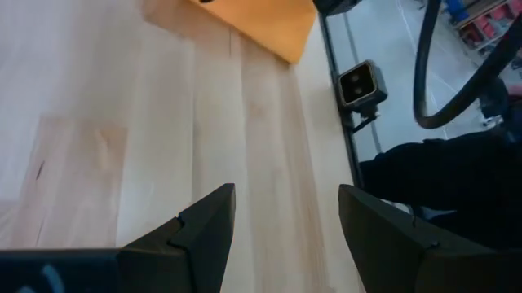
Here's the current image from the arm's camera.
Q1. Could you estimate how far the yellow towel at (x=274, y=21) is from the fingertips of the gripper? Reply in plain English.
A1. The distance separating the yellow towel from the fingertips is 23 cm.

